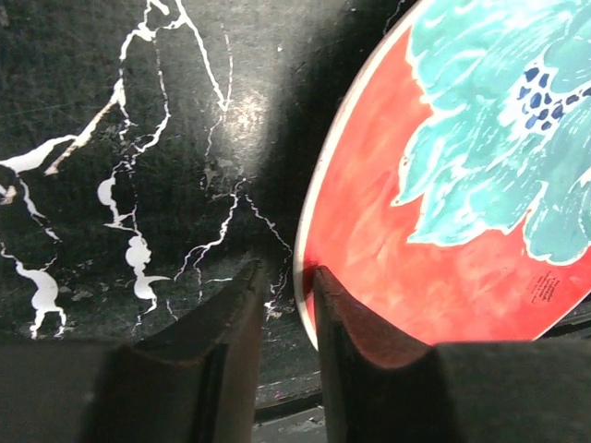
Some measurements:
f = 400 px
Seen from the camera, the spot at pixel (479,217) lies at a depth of 0.193 meters.
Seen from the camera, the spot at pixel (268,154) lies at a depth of 0.147 meters.
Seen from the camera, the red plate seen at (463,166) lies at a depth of 0.173 meters.
